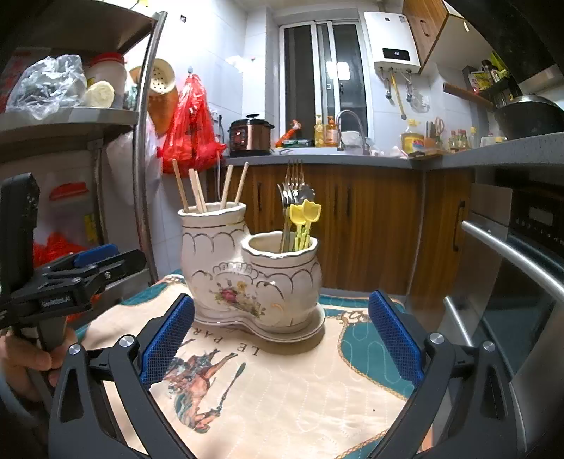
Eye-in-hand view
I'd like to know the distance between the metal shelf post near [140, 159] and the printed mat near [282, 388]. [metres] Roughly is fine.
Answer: 0.58
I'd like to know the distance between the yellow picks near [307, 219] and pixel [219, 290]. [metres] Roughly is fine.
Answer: 0.13
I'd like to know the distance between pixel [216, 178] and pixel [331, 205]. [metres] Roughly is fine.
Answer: 0.68
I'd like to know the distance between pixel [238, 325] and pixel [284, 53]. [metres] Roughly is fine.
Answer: 2.17
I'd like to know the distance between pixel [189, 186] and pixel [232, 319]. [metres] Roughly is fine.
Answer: 1.07
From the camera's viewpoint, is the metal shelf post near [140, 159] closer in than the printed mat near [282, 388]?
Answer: no
